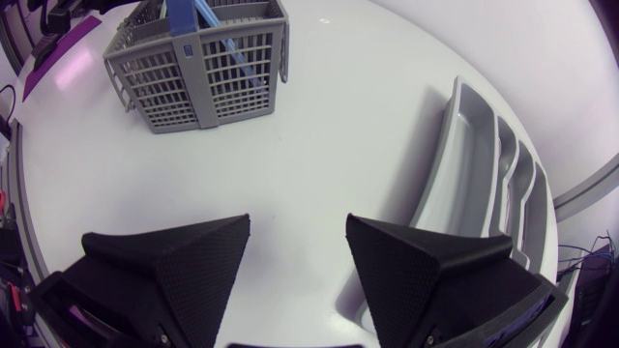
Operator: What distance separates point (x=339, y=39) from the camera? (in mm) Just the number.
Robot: 337
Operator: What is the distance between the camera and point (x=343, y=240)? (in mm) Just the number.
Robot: 189
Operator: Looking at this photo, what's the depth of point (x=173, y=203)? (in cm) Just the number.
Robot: 18.1
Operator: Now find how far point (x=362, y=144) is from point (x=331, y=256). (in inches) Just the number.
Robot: 5.0
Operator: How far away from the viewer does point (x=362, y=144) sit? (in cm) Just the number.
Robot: 23.9
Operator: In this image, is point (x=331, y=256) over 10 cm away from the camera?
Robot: Yes.
